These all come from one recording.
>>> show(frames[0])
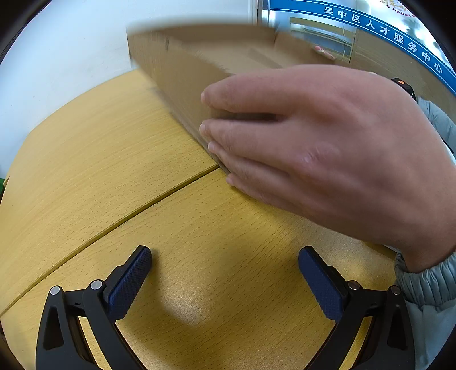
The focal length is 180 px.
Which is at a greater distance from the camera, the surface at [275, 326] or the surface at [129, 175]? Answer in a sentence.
Measured from the camera, the farther of the surface at [275, 326] and the surface at [129, 175] is the surface at [129, 175].
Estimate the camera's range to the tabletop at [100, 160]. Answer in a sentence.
The distance between the lens and the tabletop at [100, 160] is 7.0 in.
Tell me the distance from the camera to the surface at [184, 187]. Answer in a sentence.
Measured from the camera, the surface at [184, 187] is 6.0 in away.
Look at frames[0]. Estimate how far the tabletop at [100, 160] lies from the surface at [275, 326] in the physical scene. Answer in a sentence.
The direct distance between the surface at [275, 326] and the tabletop at [100, 160] works out to 9.9 in.
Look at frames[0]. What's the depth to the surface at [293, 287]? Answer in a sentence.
The surface at [293, 287] sits 4.1 in from the camera.
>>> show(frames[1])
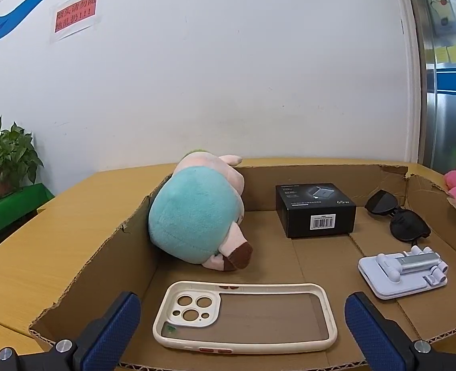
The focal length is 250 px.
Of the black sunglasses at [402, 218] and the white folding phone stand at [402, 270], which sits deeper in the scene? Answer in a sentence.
Looking at the black sunglasses at [402, 218] and the white folding phone stand at [402, 270], the one further back is the black sunglasses.
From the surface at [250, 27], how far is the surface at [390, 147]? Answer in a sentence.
Going straight from the surface at [250, 27] to the surface at [390, 147] covers 28.5 in.
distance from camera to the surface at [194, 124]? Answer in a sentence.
The picture puts the surface at [194, 124] at a depth of 34.5 in.
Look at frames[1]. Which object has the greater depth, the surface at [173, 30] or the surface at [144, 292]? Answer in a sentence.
Of the surface at [173, 30] and the surface at [144, 292], the one with the larger depth is the surface at [173, 30].
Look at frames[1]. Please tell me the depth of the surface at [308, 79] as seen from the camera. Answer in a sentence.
The distance from the camera to the surface at [308, 79] comes out to 31.7 in.
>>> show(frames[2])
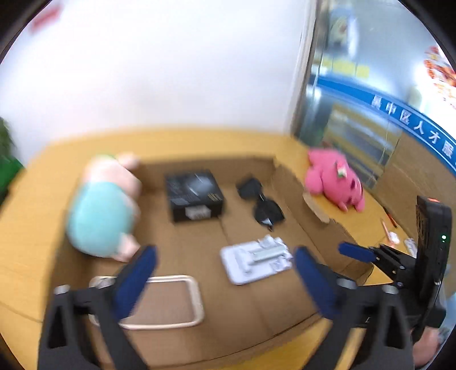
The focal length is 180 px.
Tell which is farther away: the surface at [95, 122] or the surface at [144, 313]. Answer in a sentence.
Looking at the surface at [95, 122] and the surface at [144, 313], the one further back is the surface at [95, 122].
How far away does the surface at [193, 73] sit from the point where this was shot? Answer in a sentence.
From the viewpoint of this photo, the surface at [193, 73] is 24.6 in away.
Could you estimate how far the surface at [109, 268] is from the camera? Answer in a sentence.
The range from the camera to the surface at [109, 268] is 8.2 in.
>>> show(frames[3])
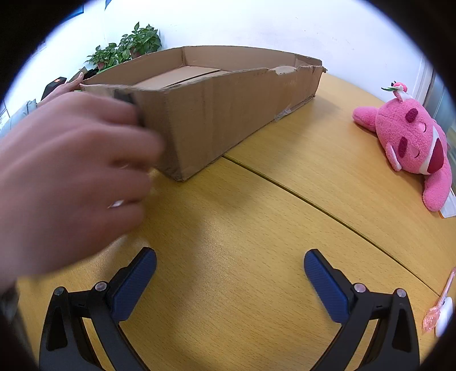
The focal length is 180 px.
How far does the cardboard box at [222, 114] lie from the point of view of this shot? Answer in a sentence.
The z-distance from the camera to the cardboard box at [222, 114] is 5.6 in.
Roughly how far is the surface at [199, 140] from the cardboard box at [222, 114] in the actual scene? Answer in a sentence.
The distance from the surface at [199, 140] to the cardboard box at [222, 114] is 1.2 in.
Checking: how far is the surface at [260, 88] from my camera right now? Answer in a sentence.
The surface at [260, 88] has a depth from the camera of 6.1 in.
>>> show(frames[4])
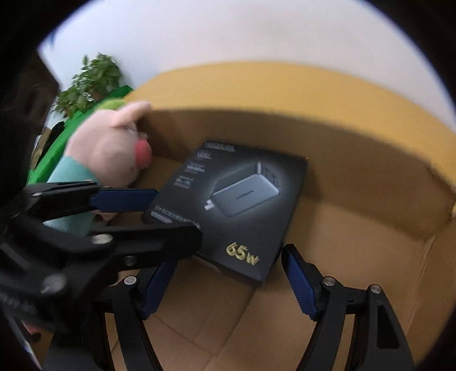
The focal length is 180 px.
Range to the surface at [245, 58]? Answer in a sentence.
From the lens, the surface at [245, 58] is about 19.4 in away.
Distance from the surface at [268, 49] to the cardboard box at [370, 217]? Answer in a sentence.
The vector from the cardboard box at [370, 217] to the surface at [268, 49] has a length of 23.6 in.
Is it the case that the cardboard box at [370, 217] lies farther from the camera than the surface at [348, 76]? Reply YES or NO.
NO
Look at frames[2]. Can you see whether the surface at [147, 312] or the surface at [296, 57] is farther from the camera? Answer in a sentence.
For the surface at [147, 312] versus the surface at [296, 57], the deeper object is the surface at [296, 57].
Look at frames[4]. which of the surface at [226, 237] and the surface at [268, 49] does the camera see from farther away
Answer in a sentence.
Of the surface at [226, 237] and the surface at [268, 49], the more distant from the viewpoint is the surface at [268, 49].
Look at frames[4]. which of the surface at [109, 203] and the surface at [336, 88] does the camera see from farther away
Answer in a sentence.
Of the two, the surface at [109, 203] and the surface at [336, 88], the farther is the surface at [336, 88].
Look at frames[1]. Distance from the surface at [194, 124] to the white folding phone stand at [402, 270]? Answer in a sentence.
The distance from the white folding phone stand at [402, 270] to the surface at [194, 124] is 31.7 in.
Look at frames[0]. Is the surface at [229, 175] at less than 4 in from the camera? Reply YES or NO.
NO
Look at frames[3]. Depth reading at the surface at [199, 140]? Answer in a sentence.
The surface at [199, 140] lies at roughly 5.6 in from the camera.
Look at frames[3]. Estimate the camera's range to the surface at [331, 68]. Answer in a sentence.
The camera sees the surface at [331, 68] at a depth of 21.0 in.
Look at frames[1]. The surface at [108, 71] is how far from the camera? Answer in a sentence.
The surface at [108, 71] is at a depth of 31.9 in.
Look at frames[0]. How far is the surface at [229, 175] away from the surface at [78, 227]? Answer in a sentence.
The distance separating the surface at [229, 175] and the surface at [78, 227] is roughly 6.2 in.
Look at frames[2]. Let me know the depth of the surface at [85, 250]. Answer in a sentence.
The surface at [85, 250] lies at roughly 7.0 in from the camera.
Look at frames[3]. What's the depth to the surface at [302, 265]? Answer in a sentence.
From the lens, the surface at [302, 265] is about 4.6 in away.
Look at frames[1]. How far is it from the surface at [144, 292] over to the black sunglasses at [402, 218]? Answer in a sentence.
The estimated distance from the black sunglasses at [402, 218] to the surface at [144, 292] is 14.1 in.
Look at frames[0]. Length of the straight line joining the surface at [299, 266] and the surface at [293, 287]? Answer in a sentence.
A string stretched from the surface at [299, 266] to the surface at [293, 287] would measure 0.6 in.
